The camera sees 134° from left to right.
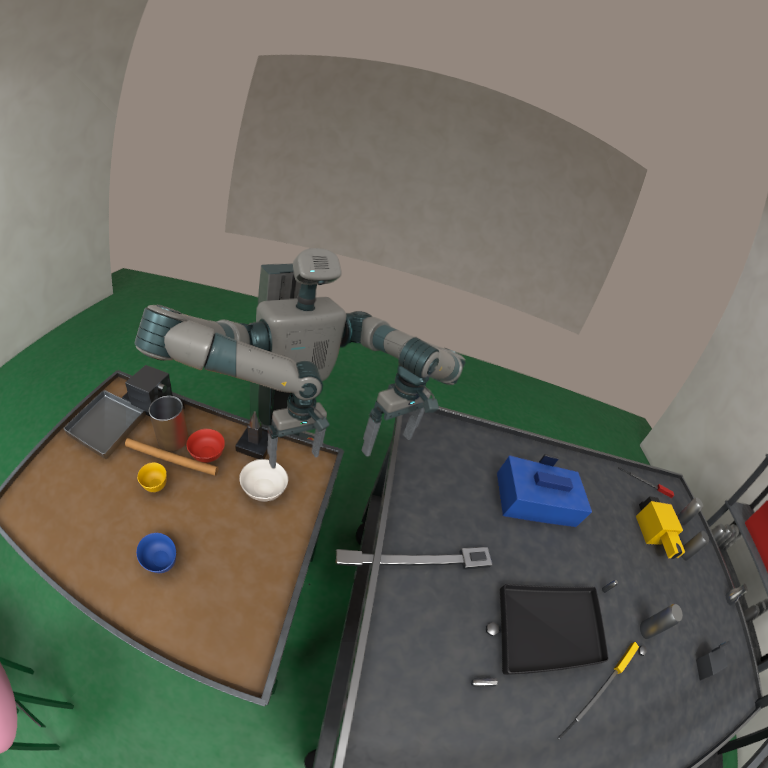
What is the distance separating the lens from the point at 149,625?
470 mm

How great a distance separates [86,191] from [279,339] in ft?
11.242

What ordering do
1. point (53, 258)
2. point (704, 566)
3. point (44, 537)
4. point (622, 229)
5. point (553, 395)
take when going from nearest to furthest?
point (44, 537) → point (704, 566) → point (53, 258) → point (553, 395) → point (622, 229)

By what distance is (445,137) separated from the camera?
461.5 centimetres

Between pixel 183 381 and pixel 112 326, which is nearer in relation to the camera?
pixel 183 381

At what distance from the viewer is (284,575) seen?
0.700 meters

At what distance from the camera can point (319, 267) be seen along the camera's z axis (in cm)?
95.8

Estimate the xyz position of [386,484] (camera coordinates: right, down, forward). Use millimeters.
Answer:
(7, 278, 881)

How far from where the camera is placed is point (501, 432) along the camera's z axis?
123.8cm

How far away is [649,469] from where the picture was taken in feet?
4.147

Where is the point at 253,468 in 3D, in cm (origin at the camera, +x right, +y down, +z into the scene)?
(-38.9, 25.2, 90.7)

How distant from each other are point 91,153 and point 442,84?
543.7 centimetres

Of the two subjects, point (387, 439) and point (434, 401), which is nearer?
point (434, 401)

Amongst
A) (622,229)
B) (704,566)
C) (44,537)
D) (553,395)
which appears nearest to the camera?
(44,537)

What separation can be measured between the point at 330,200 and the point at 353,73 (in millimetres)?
2629

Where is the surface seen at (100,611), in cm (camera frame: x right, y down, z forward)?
(-66.8, 53.6, 43.2)

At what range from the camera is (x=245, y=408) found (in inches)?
86.74

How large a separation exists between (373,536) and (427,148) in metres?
6.010

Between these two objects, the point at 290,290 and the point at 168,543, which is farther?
the point at 290,290

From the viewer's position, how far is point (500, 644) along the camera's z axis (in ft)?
1.852

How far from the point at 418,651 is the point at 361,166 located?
21.182 ft

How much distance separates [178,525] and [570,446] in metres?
1.457

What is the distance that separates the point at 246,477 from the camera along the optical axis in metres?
0.882
